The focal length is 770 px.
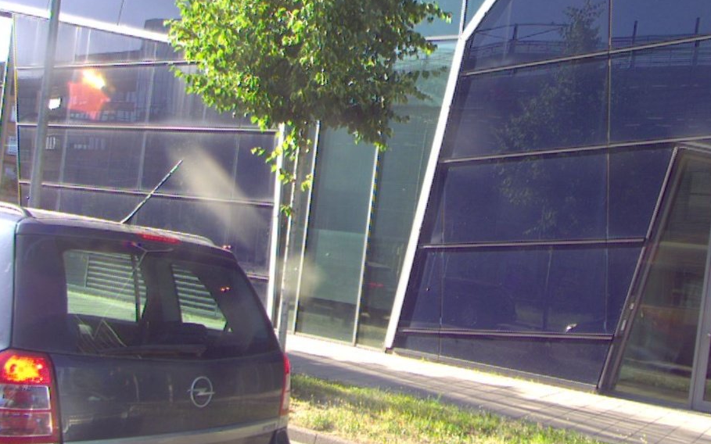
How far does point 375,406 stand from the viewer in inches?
330

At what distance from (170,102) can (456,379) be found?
897 cm

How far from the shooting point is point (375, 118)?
8.07 metres

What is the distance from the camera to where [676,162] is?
11034 mm

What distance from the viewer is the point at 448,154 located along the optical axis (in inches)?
502

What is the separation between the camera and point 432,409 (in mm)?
8439

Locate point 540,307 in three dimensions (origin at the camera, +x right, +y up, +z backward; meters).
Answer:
(2.83, -1.25, -11.59)

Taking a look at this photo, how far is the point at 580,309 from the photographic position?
37.0ft

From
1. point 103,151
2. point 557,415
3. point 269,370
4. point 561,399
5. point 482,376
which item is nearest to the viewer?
point 269,370

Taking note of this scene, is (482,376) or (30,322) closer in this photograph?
(30,322)

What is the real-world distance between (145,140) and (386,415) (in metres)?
10.9

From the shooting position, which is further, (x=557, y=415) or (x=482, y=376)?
(x=482, y=376)

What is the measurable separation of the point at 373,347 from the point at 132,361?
928 cm

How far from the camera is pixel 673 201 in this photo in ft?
36.9

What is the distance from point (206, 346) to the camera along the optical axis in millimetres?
3182

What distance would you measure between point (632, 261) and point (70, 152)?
13.1 meters

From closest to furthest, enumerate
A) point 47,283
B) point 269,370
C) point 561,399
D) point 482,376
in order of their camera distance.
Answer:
1. point 47,283
2. point 269,370
3. point 561,399
4. point 482,376

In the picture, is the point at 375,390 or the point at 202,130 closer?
the point at 375,390

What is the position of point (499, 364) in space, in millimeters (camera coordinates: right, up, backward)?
(2254, -2140, -11816)

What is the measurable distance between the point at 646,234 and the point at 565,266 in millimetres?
1253

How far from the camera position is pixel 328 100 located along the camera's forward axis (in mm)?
7666

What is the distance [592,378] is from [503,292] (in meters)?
1.86

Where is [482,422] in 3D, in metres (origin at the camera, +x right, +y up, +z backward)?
(1.36, -2.05, -8.03)
